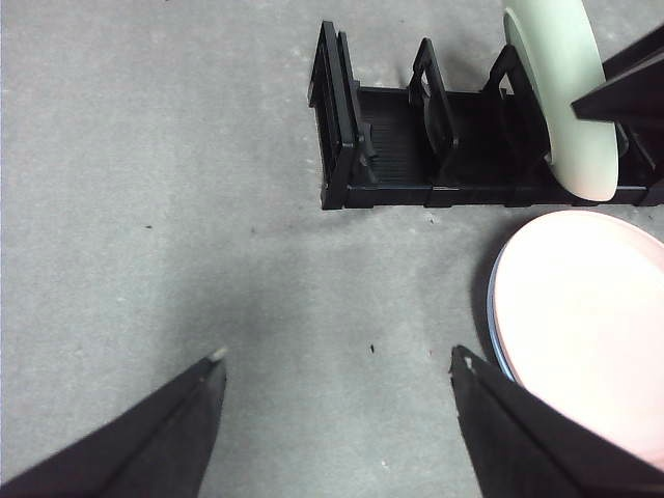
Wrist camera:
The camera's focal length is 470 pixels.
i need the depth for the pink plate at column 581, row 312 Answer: 372 millimeters.
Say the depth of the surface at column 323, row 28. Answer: 354 millimeters.
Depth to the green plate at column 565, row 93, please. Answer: 290 millimeters.
